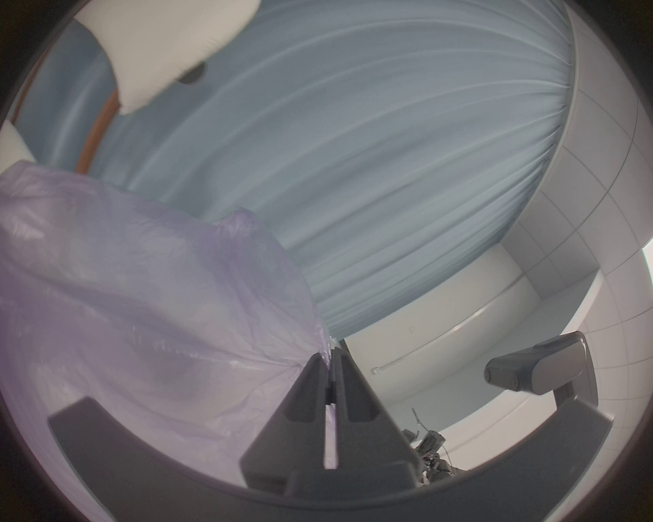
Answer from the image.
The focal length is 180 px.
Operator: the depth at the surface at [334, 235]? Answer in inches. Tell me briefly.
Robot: Along the camera's viewing axis, the surface at [334, 235] is 26.5 inches out.
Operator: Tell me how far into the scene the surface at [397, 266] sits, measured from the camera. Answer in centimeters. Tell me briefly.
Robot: In this image, the depth of the surface at [397, 266] is roughly 108.0 centimeters.
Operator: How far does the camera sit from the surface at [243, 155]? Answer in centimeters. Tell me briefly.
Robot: Relative to the camera, the surface at [243, 155] sits at a depth of 32.0 centimeters.
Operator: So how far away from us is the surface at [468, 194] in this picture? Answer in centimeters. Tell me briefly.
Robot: In this image, the depth of the surface at [468, 194] is roughly 71.5 centimeters.
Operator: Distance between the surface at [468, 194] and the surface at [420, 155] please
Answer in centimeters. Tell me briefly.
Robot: Measured point to point, the surface at [468, 194] and the surface at [420, 155] are 50.9 centimeters apart.
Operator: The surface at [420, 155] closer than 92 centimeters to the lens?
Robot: yes
